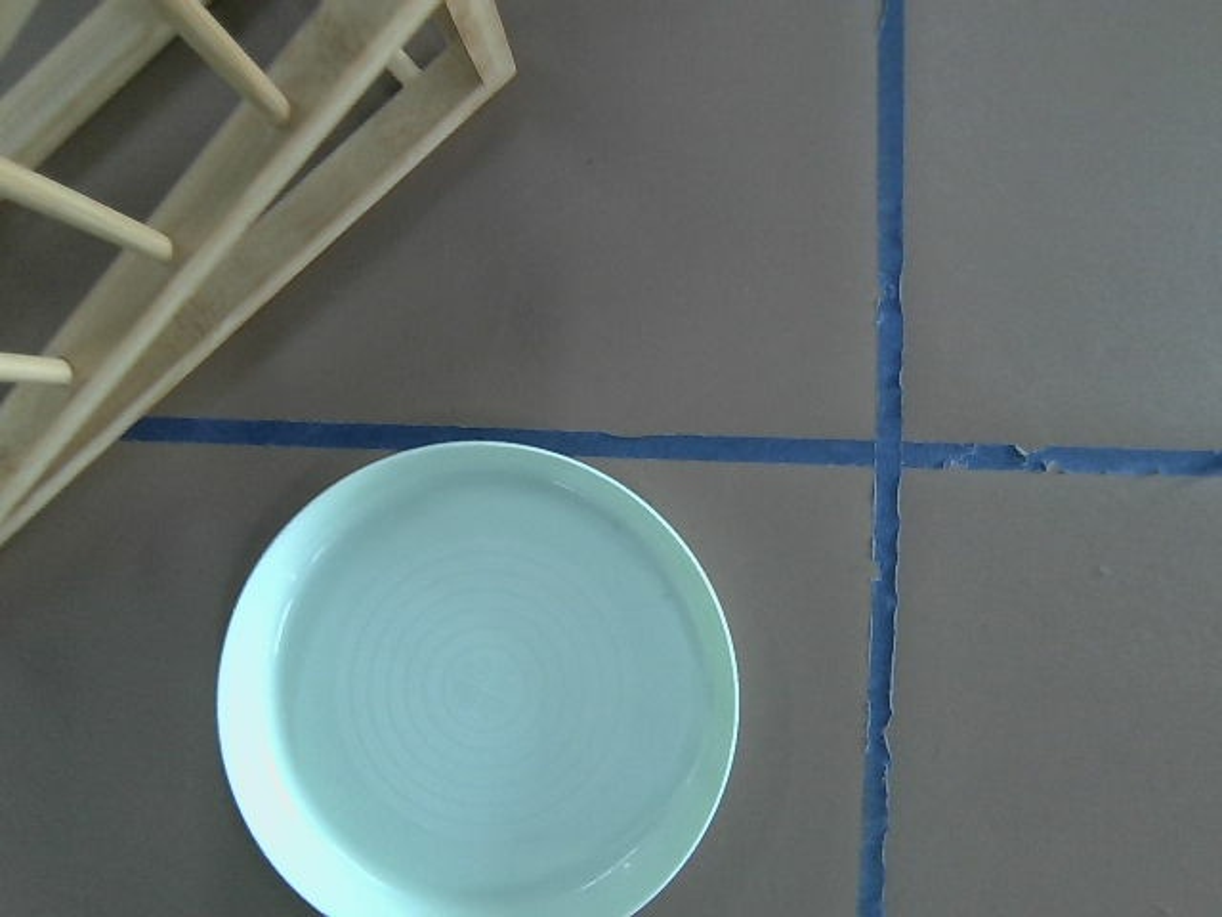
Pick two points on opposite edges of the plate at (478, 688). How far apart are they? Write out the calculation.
Physical size ≈ 19.0 cm
Edge pixels: (218, 680), (736, 680)
Apparent size = 736 − 218 = 518 px
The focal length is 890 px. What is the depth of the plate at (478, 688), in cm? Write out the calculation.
Distance from the camera = focal length × physical size ÷ apparent size = 890 × 19.0 ÷ 518 = 32.6 cm
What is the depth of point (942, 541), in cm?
33.0
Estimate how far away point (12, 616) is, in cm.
34.8
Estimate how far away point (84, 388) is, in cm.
29.0
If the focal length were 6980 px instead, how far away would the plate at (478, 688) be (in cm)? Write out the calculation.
Distance from the camera = focal length × physical size ÷ apparent size = 6980 × 19.0 ÷ 518 = 256.0 cm
